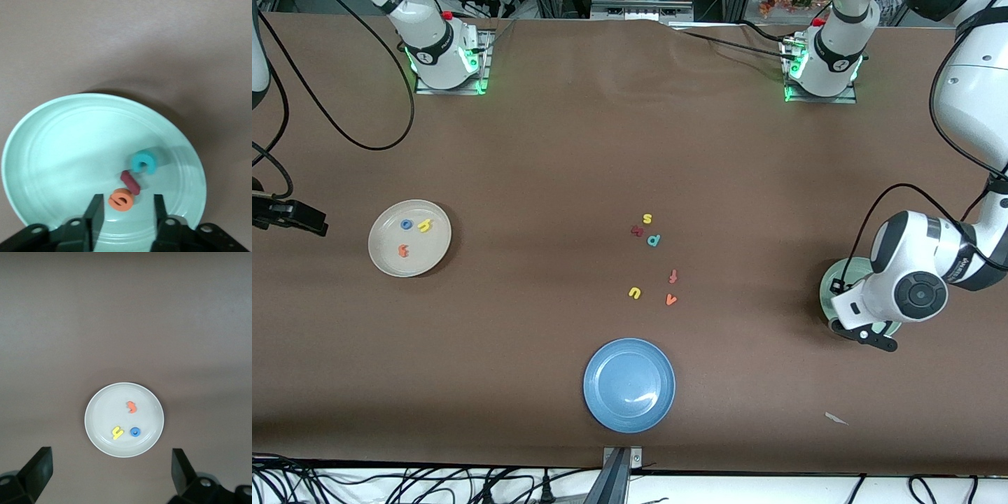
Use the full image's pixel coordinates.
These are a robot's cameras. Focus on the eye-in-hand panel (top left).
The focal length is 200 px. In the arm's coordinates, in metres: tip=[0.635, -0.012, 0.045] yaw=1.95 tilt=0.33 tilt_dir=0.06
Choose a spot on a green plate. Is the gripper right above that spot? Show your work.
Green plate: at (50, 157)
Spot straight below the gripper: (134, 173)
Offset right in the picture ≈ -0.086 m
Offset up in the picture ≈ 0.016 m
Picture right, in the arm's axes = (cos(yaw), sin(yaw)) = (cos(1.95), sin(1.95)) = (-0.370, 0.929)
Picture up, in the arm's axes = (-sin(yaw), cos(yaw)) = (-0.929, -0.370)
Move = offset right × picture right + offset up × picture up = -0.086 × (-0.370, 0.929) + 0.016 × (-0.929, -0.370) = (0.017, -0.086) m
Target = tip + move = (0.635, -0.012) + (0.017, -0.086) = (0.652, -0.098) m
Distance to move = √(0.017² + (-0.086)²) = 0.088 m
Lined up (within 0.02 m)? 0.088 ≥ 0.02, so no
